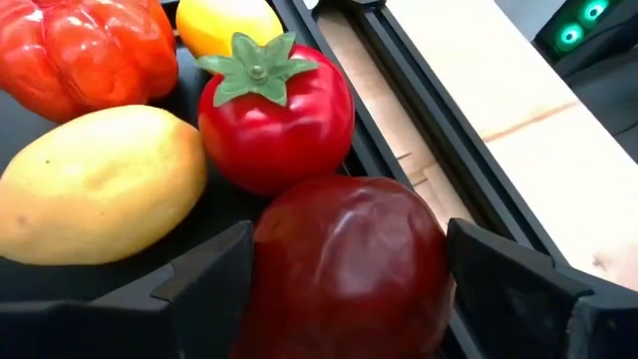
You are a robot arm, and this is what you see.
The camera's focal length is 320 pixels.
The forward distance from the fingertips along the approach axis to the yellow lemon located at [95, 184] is 0.014 metres.
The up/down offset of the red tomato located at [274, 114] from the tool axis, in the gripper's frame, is 0.036 metres up.
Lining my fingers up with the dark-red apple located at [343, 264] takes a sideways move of 0.005 metres to the left.
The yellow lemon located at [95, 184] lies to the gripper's left.
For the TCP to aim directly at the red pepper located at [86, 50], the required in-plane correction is 0.114 metres to the left and 0.060 metres up.
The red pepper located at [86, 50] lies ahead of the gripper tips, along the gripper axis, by 0.054 metres.
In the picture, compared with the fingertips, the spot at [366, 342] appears lower.
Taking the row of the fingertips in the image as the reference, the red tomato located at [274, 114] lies above it.
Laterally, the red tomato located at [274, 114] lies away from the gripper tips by 0.030 metres to the left.
